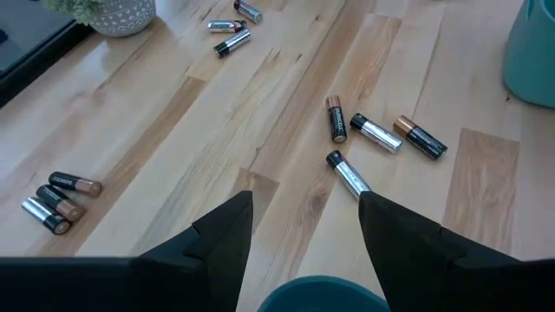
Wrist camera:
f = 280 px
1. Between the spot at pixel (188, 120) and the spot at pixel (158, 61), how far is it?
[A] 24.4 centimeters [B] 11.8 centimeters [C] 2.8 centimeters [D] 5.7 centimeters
[B]
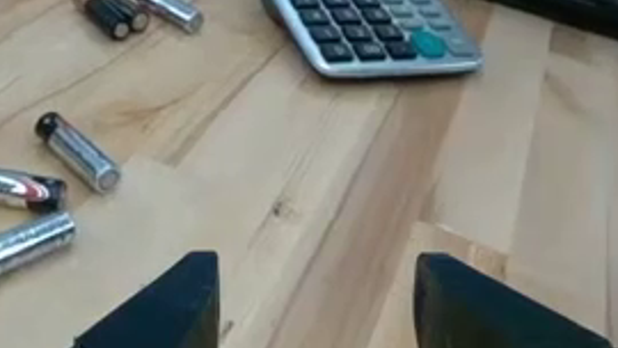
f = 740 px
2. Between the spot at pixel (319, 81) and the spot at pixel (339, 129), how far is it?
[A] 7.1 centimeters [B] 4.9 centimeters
[B]
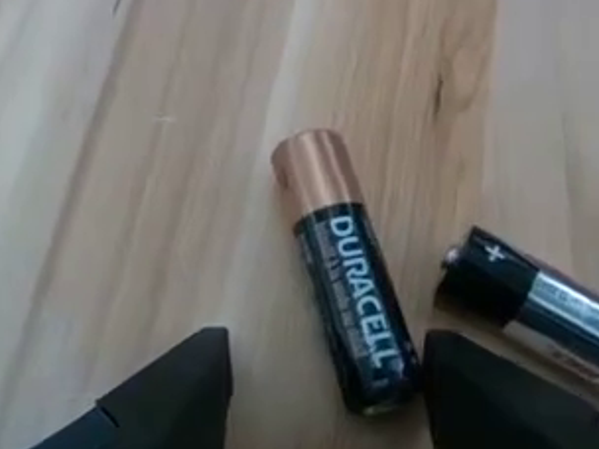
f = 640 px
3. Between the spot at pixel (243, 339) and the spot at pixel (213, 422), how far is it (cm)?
2.7 centimeters
